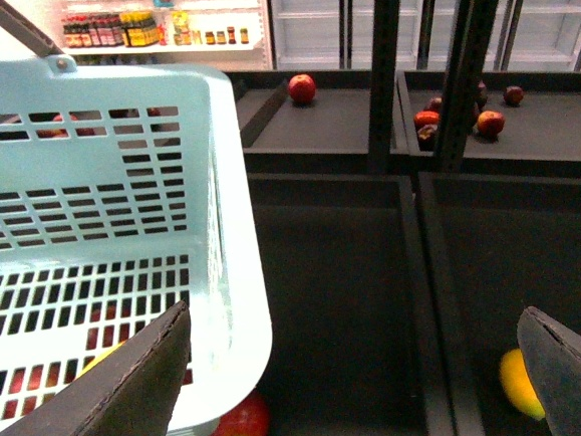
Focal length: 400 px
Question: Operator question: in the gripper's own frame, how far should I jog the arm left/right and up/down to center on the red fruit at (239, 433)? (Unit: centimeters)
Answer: 8.9 cm left and 30.0 cm down.

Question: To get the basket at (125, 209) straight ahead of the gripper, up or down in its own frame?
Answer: Down.

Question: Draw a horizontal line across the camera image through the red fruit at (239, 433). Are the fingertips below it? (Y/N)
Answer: N.

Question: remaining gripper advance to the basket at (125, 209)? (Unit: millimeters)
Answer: Roughly 287 mm.

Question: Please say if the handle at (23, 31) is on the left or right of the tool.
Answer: Left.

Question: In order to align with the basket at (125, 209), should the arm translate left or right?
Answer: Left.

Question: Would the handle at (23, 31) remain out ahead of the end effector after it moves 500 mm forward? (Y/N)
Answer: N.

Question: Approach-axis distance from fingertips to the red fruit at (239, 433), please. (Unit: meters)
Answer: Roughly 0.162 m.

